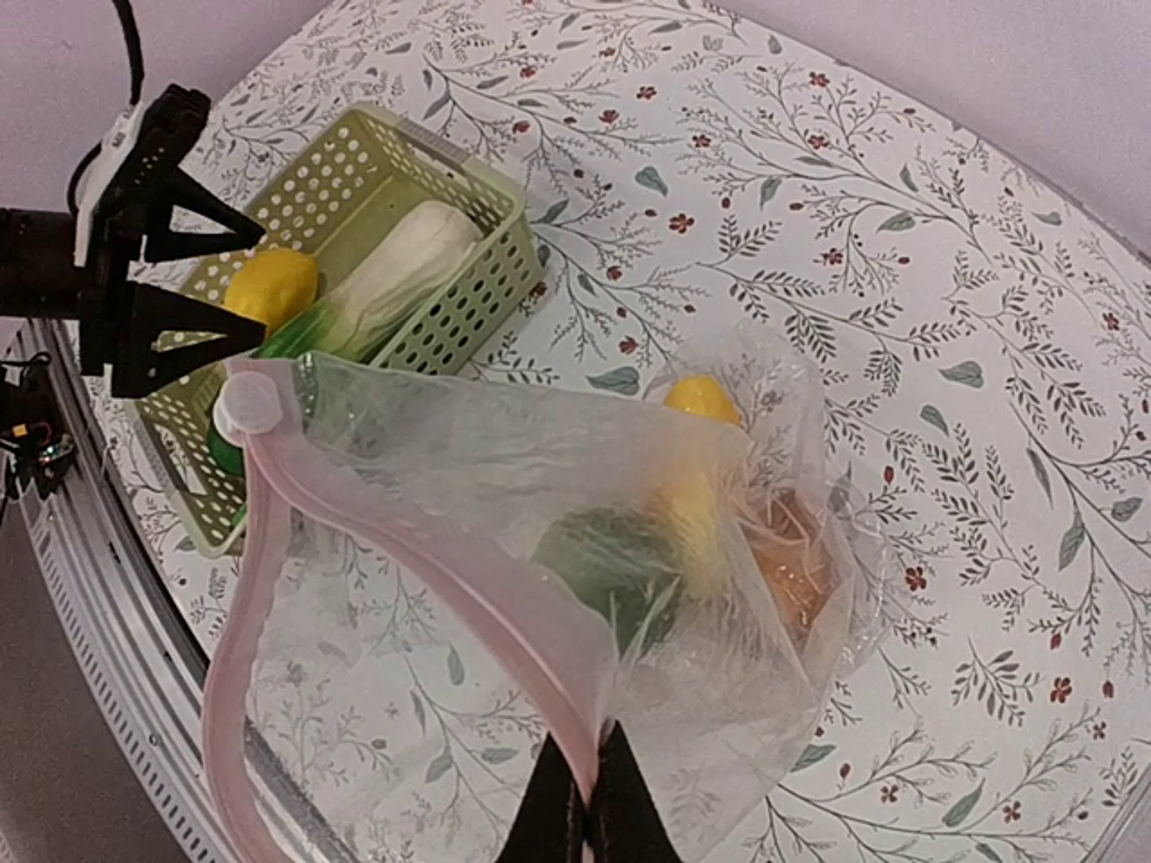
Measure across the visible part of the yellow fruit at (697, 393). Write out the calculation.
Real span ≈ 3.8 cm
Edges: (671, 387), (735, 404)
Apparent span = √((735 − 671)² + (404 − 387)²) = 66 px
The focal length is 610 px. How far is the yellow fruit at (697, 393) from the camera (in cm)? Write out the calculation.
Distance from the camera = focal length × real span / apparent span = 610 × 3.8 / 66 = 35.1 cm
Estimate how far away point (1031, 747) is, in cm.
26.0
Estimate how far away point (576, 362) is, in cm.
39.2
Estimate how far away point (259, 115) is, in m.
0.571
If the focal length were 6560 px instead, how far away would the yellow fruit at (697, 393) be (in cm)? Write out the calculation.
Distance from the camera = focal length × real span / apparent span = 6560 × 3.8 / 66 = 377.7 cm
